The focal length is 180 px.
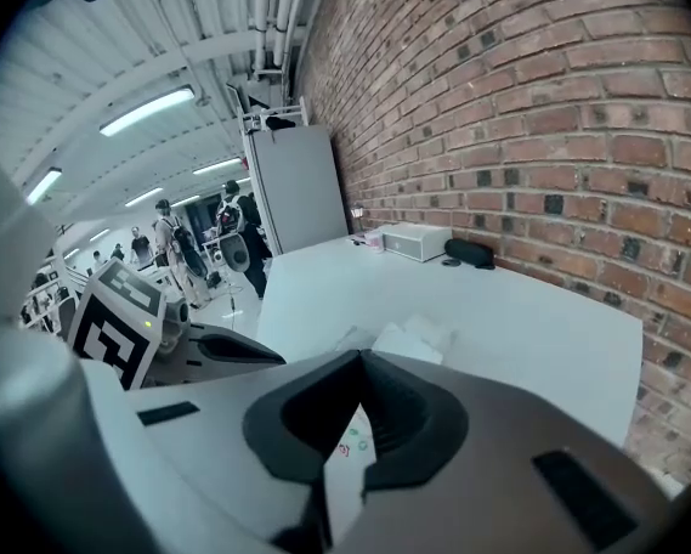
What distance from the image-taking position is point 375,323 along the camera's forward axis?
33.6 centimetres

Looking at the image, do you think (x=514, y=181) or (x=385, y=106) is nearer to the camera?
(x=514, y=181)

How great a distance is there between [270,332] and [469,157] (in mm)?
655

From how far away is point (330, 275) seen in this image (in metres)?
0.59

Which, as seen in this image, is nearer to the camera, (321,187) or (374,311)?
(374,311)

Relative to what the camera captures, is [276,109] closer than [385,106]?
No

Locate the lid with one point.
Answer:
(411, 339)

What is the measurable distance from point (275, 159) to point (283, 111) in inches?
31.34

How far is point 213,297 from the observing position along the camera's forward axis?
8.650 ft

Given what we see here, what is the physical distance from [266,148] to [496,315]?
1.32m

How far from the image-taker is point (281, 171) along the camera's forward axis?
1012 mm

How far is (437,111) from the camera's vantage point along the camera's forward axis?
37.7cm

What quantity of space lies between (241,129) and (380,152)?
1.38 meters

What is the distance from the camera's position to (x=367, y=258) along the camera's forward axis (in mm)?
662

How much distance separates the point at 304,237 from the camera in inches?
47.08

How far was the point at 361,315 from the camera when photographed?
1.215ft

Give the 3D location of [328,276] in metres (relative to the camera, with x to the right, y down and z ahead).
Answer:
(-0.055, -0.002, 0.593)

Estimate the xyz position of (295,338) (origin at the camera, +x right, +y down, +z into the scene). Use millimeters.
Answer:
(-97, 120, 349)
